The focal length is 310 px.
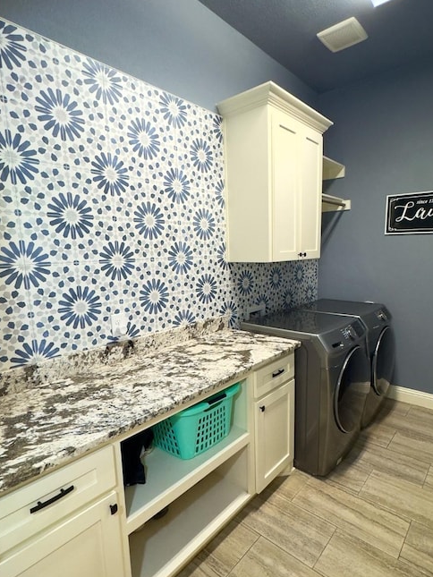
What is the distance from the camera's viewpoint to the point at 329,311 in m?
2.39

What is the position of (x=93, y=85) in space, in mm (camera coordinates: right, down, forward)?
(-527, -878, 1443)

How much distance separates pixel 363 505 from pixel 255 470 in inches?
25.3

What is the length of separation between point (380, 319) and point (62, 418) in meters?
2.23

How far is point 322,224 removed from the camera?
3057 mm

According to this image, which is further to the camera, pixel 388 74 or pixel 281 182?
pixel 388 74

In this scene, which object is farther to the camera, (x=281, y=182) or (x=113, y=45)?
(x=281, y=182)

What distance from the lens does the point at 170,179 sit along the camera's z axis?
69.0 inches

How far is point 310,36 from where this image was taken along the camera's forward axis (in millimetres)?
2106

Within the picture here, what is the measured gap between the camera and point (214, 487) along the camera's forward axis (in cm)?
166

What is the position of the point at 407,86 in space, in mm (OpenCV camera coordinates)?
(1507, -1579, 2429)

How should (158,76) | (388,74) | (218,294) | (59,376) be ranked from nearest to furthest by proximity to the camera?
(59,376) → (158,76) → (218,294) → (388,74)

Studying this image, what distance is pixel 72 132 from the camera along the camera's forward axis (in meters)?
1.38

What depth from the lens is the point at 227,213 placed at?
6.86ft

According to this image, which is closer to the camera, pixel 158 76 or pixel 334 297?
pixel 158 76

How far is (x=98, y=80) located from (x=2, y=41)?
0.35 m

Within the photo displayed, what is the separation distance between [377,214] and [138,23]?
2.17 metres

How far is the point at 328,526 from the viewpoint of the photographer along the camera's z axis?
1491mm

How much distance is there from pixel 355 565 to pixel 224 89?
2.64 metres

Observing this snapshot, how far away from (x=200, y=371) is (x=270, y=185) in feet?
3.86

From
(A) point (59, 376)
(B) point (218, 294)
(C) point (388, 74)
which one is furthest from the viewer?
(C) point (388, 74)

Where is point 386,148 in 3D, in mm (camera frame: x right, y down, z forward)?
(1434, -1161, 2577)

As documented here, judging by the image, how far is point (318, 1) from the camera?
5.93 feet
